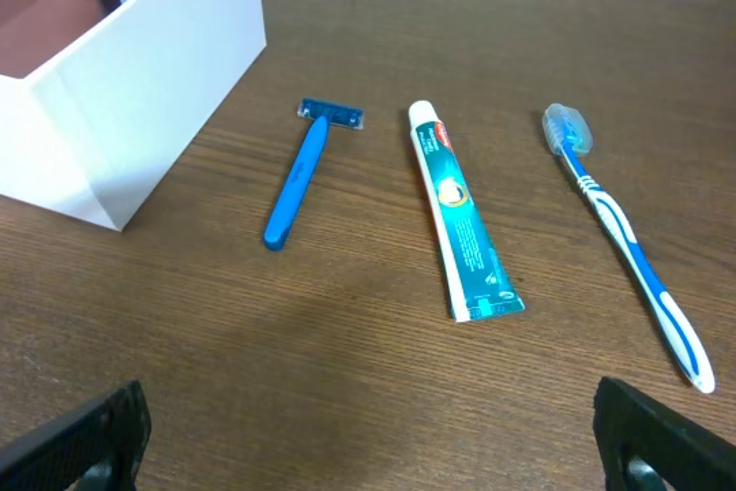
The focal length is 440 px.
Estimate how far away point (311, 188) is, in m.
0.262
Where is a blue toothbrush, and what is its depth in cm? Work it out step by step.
Position in the image: (570, 137)
Opposite edges: (552, 105), (702, 392)
Size in pixels = sqrt((702 - 552)^2 + (392 - 105)^2) = 324 px
True size: about 18.8 cm
Depth = focal length * true size / size in pixels = 440 * 18.8 / 324 = 25.5 cm
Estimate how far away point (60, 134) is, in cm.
17.9
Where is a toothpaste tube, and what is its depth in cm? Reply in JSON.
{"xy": [484, 298], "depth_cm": 21.6}
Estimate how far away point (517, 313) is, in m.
0.222
